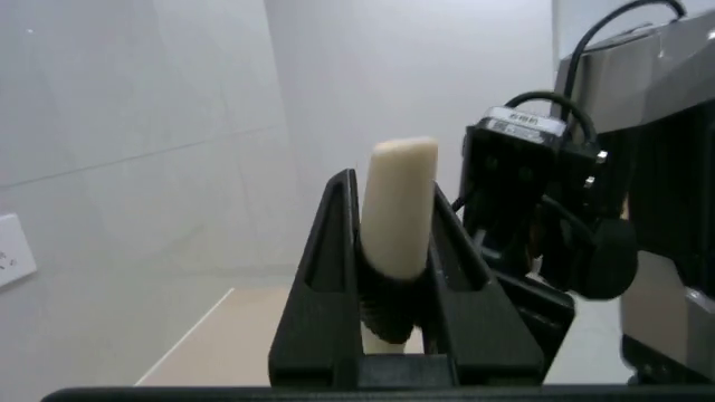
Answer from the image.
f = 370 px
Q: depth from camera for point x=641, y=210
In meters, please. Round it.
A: 0.33 m
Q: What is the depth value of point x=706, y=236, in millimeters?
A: 284 mm
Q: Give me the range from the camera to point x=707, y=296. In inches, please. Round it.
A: 12 in
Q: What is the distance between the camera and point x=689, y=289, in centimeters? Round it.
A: 30 cm
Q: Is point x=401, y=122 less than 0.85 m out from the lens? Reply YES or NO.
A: NO
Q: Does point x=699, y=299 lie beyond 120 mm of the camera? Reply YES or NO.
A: YES
